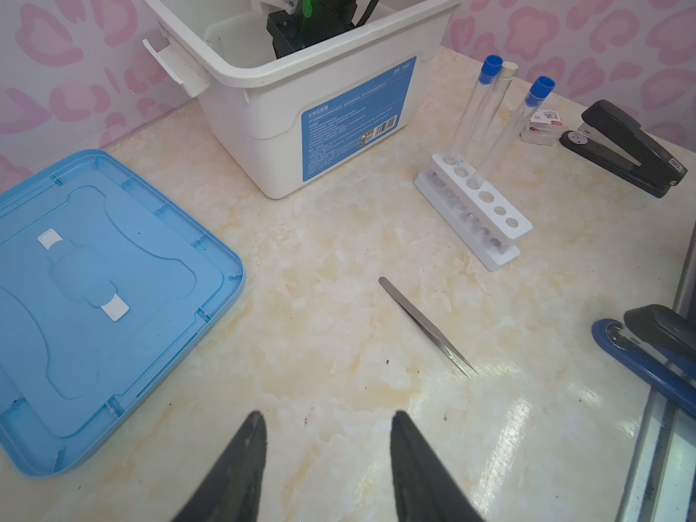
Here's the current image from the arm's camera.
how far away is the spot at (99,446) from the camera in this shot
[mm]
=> 240mm
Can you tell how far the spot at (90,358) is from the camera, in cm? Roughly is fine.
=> 27cm
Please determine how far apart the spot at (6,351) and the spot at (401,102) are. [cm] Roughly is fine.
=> 53cm
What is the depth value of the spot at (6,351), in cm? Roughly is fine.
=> 26cm
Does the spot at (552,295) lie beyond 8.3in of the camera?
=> yes
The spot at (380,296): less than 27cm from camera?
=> no
